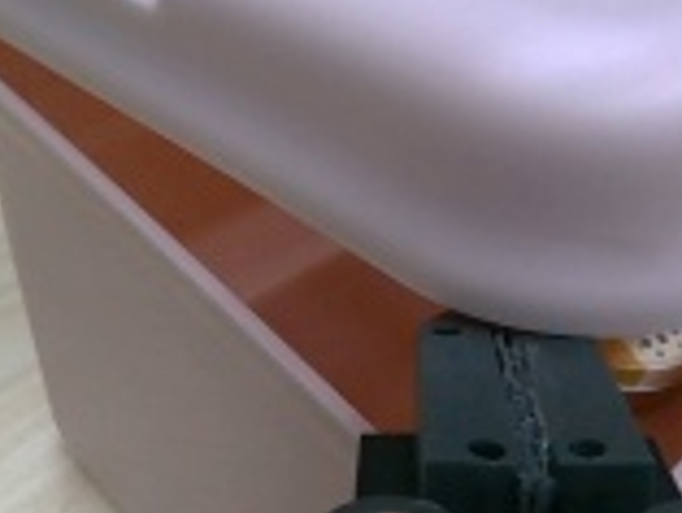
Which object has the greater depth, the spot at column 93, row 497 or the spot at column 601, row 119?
the spot at column 93, row 497

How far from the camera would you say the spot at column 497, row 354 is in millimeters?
95 millimetres

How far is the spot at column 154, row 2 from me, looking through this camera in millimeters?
128 millimetres

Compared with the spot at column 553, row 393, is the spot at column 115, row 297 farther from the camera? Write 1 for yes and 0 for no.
1

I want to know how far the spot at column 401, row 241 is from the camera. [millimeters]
101 millimetres

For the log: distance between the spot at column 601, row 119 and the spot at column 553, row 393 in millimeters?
26 millimetres

